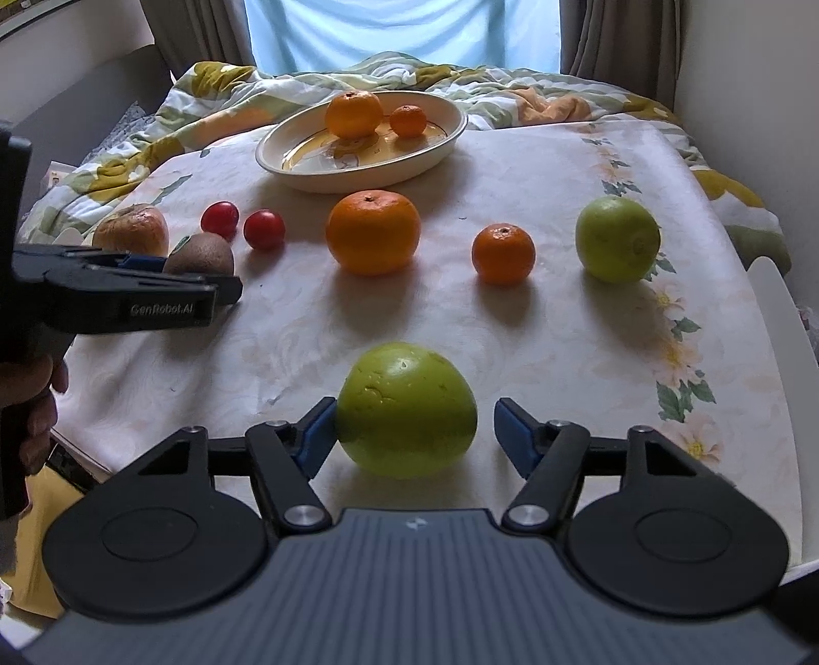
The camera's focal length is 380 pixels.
The green apple has a width of 1.8 inches.
A straight line from the counter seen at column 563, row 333 to the green apple seen at column 407, row 409 would be 4.6 inches long.
The counter has a depth from the camera of 7.6 inches.
The green apple has a depth from the camera of 4.4 inches.
